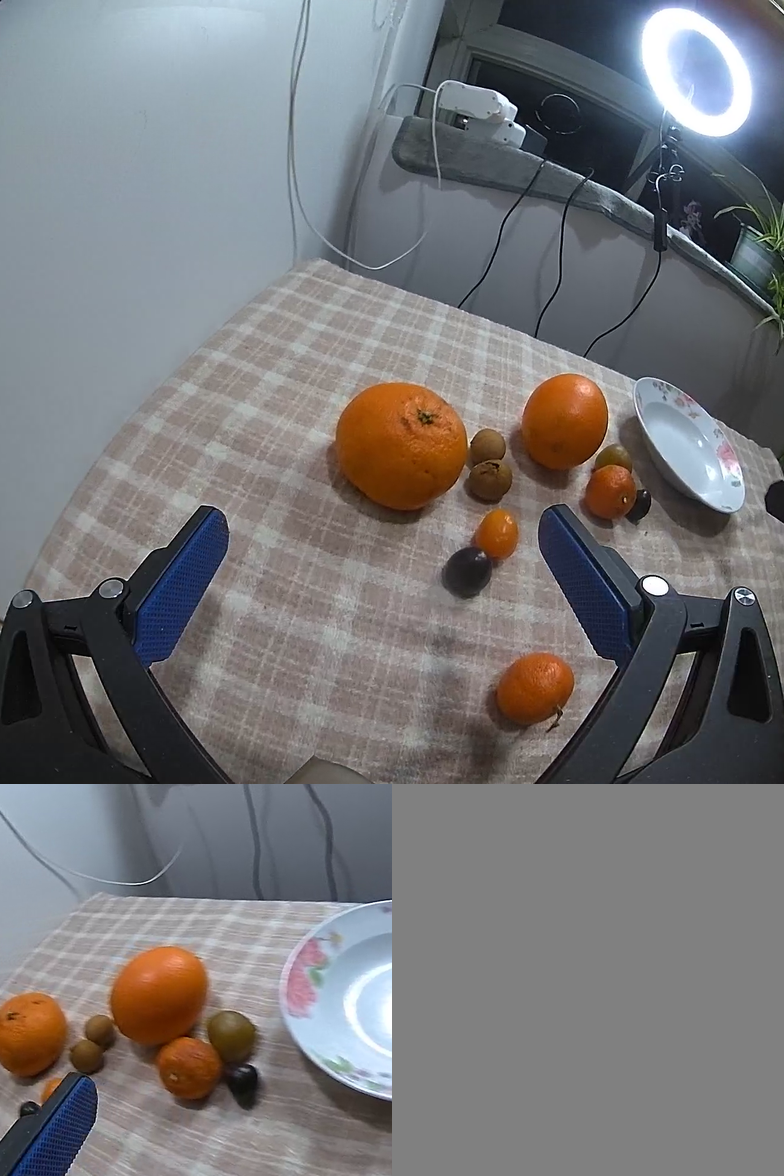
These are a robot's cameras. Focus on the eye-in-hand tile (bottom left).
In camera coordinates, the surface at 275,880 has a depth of 57.9 cm.
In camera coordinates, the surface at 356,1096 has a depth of 19.8 cm.
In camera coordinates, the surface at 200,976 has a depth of 26.2 cm.
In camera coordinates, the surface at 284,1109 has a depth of 21.0 cm.
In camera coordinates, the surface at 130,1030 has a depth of 25.9 cm.
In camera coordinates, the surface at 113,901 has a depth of 49.7 cm.
